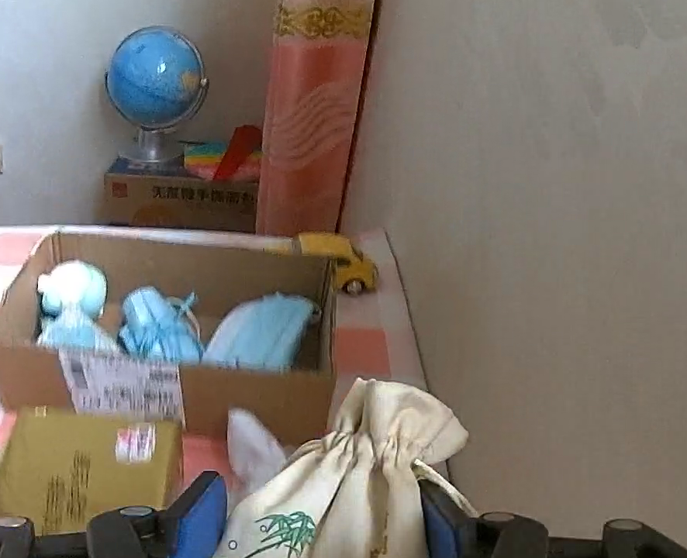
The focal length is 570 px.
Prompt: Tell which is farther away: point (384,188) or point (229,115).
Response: point (229,115)

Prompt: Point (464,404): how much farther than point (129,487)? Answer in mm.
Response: 113 mm

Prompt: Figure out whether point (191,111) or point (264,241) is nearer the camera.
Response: point (264,241)

